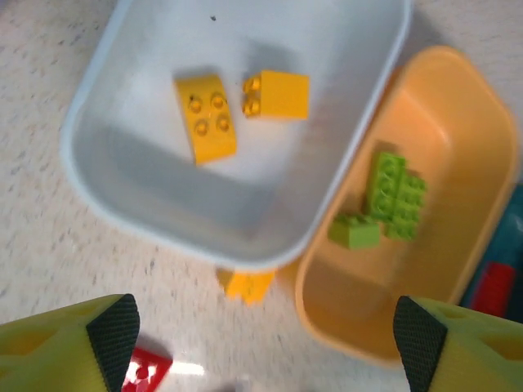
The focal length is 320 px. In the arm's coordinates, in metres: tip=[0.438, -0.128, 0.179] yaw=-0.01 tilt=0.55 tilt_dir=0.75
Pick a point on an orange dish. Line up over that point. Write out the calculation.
Orange dish: at (458, 122)
Going straight down, the gripper lands at: (194, 236)
Gap right in the picture ≈ 0.266 m
Gap up in the picture ≈ 0.084 m
Picture right, in the arm's axes = (cos(yaw), sin(yaw)) = (cos(-0.01), sin(-0.01)) = (1.000, -0.010)
Picture up, in the arm's axes = (-sin(yaw), cos(yaw)) = (0.010, 1.000)
Move = gap right × picture right + gap up × picture up = 0.266 × (1.000, -0.010) + 0.084 × (0.010, 1.000) = (0.267, 0.081) m
New position = tip + move = (0.438, -0.128) + (0.267, 0.081) = (0.705, -0.047) m
Distance to move = √(0.267² + 0.081²) = 0.279 m
Lined up before moving (within 0.02 m)? 0.279 ≥ 0.02, so no
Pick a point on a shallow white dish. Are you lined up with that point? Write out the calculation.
Shallow white dish: at (148, 171)
Going straight down, the gripper lands at: (194, 236)
Gap right in the picture ≈ -0.022 m
Gap up in the picture ≈ 0.037 m
Picture right, in the arm's axes = (cos(yaw), sin(yaw)) = (cos(-0.01), sin(-0.01)) = (1.000, -0.010)
Picture up, in the arm's axes = (-sin(yaw), cos(yaw)) = (0.010, 1.000)
Move = gap right × picture right + gap up × picture up = -0.022 × (1.000, -0.010) + 0.037 × (0.010, 1.000) = (-0.022, 0.037) m
New position = tip + move = (0.438, -0.128) + (-0.022, 0.037) = (0.416, -0.091) m
Distance to move = √((-0.022)² + 0.037²) = 0.043 m
Lined up (within 0.02 m)? 0.043 ≥ 0.02, so no
